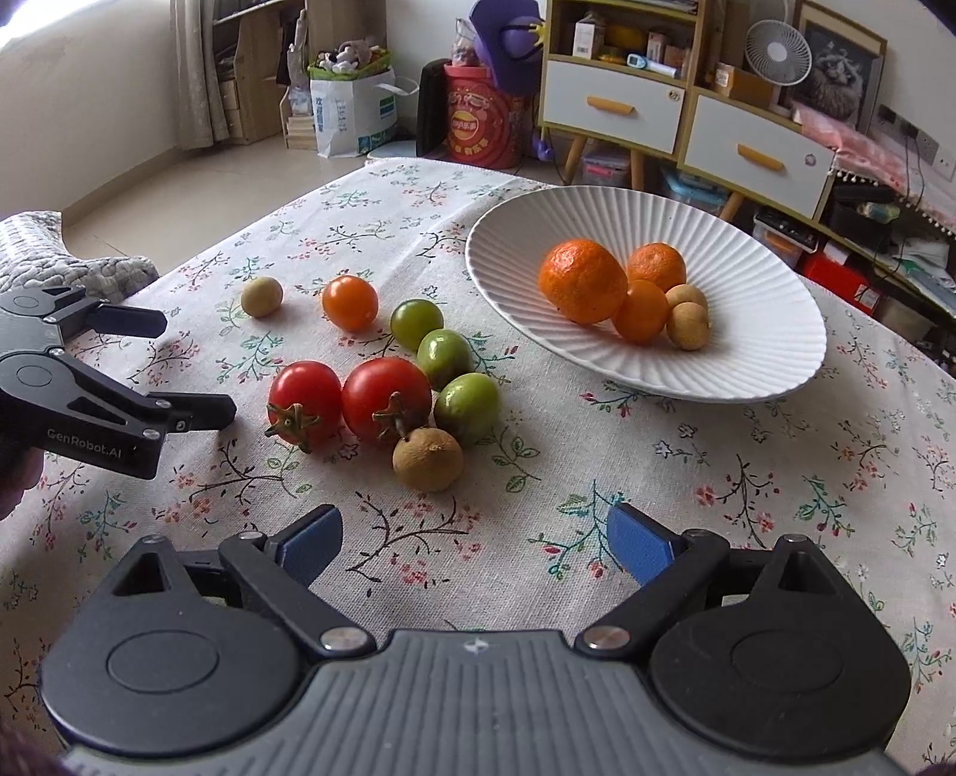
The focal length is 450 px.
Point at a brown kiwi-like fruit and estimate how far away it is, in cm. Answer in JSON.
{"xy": [426, 459], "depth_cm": 16.3}
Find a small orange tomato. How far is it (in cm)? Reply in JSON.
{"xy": [350, 300], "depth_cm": 23.0}
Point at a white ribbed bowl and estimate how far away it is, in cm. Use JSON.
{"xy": [768, 335], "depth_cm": 20.6}
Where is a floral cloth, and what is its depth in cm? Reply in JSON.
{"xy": [848, 462], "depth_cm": 18.4}
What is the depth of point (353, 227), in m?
0.330
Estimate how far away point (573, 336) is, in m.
0.198
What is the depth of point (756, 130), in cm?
72.5
